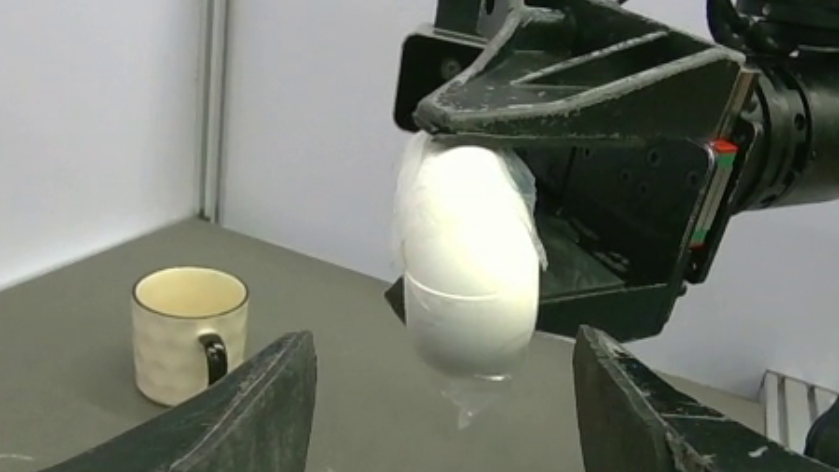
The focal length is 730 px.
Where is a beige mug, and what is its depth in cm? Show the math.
Position in the image: (189, 308)
Endpoints: (133, 336), (245, 336)
Size in the image = 245 - 133 = 112 px
Actual size ≈ 8.4 cm
Depth = focal length × actual size / size in the image = 730 × 8.4 / 112 = 54.8 cm
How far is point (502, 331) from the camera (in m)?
0.13
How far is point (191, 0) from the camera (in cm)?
87.6
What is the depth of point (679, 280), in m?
0.21
